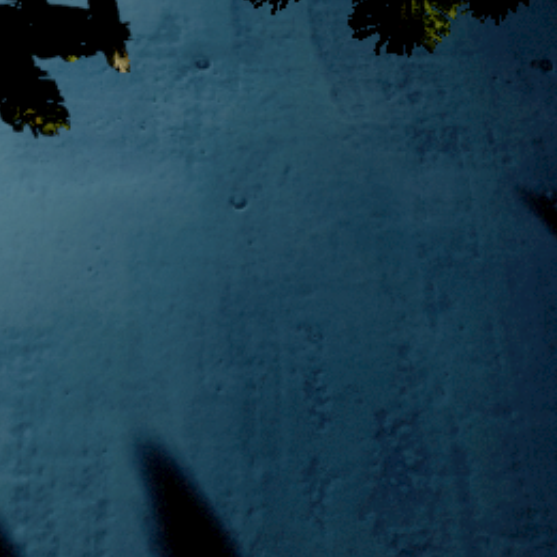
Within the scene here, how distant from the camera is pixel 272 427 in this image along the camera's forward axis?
161 cm

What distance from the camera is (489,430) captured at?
1.69m

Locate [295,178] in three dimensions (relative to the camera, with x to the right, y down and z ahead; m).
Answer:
(0.04, -0.27, 1.98)

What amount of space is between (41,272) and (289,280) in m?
0.64

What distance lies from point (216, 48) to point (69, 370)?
3.64 feet

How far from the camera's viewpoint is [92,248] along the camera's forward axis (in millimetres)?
1779

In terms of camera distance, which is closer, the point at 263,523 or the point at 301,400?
the point at 263,523

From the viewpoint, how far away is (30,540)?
1.39 m

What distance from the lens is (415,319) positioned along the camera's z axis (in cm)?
181

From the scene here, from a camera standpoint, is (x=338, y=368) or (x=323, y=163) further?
(x=323, y=163)

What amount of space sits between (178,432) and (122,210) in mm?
639

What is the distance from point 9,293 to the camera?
1682 millimetres

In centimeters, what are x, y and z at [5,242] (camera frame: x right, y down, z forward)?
(-72, -9, 175)

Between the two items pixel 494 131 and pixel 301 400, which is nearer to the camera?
pixel 301 400

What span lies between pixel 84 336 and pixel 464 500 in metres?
0.99

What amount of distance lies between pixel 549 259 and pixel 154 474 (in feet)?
3.93

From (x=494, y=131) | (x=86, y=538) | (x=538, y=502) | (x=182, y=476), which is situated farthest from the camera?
(x=494, y=131)

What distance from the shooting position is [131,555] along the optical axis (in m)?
1.41

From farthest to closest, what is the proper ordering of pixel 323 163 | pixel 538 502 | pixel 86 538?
pixel 323 163 > pixel 538 502 > pixel 86 538

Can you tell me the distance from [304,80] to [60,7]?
114 centimetres

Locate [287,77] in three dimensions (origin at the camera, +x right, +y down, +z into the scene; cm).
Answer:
(1, -58, 215)

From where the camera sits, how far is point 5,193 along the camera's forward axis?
1.82m

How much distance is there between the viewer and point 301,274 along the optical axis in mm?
1828
